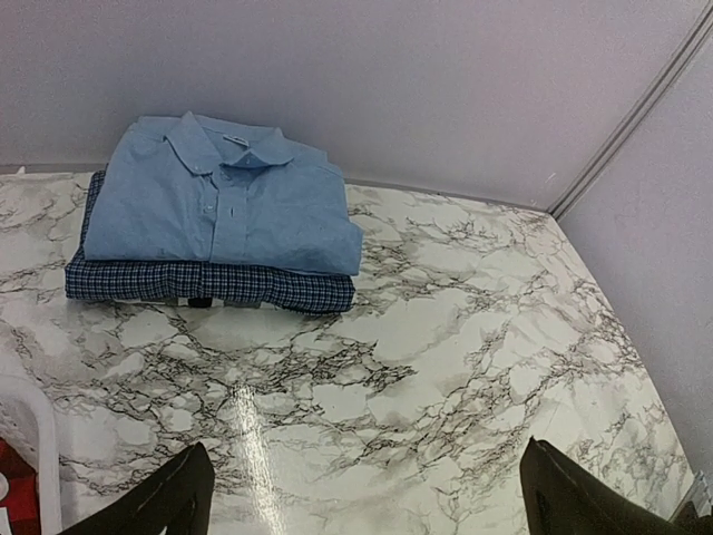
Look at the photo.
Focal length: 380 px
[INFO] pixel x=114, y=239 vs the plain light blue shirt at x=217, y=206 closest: Pixel x=114, y=239
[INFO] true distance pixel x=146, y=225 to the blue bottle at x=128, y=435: Not in frame
